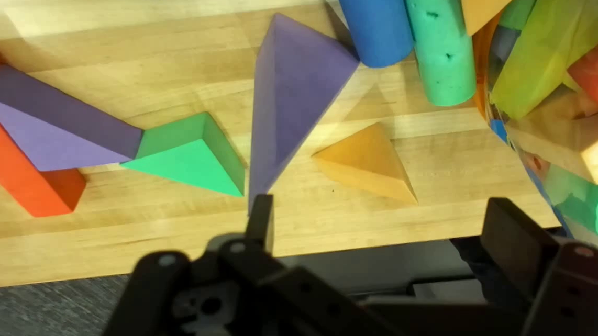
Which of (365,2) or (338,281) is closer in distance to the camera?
(365,2)

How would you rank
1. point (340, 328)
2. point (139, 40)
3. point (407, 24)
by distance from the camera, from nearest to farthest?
point (340, 328) → point (407, 24) → point (139, 40)

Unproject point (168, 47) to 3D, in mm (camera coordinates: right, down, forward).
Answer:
(-93, -86, 277)

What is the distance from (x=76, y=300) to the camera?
7.854 ft

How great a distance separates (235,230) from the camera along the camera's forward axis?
1.412 ft

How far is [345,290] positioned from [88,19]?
245.5 cm

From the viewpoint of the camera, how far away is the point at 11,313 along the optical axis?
2.452 meters

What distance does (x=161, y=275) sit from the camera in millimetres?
99

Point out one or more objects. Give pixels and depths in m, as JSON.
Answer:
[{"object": "orange triangular block", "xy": [366, 159], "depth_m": 0.314}, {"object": "purple triangle", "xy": [68, 121], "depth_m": 0.284}, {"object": "green triangle", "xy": [191, 154], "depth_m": 0.299}, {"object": "red block", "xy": [32, 176], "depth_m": 0.305}, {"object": "wedge", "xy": [299, 78], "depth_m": 0.229}]

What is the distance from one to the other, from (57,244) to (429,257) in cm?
217.3

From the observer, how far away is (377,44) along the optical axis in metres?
0.246

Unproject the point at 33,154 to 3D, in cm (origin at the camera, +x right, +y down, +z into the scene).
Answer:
(-19.6, -1.0, 29.0)

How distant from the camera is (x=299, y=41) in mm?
254

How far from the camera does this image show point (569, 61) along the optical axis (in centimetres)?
21.9

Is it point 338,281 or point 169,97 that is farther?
point 338,281

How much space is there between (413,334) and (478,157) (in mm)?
338

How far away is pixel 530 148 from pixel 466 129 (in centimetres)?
11.0

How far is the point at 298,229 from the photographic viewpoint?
437 mm
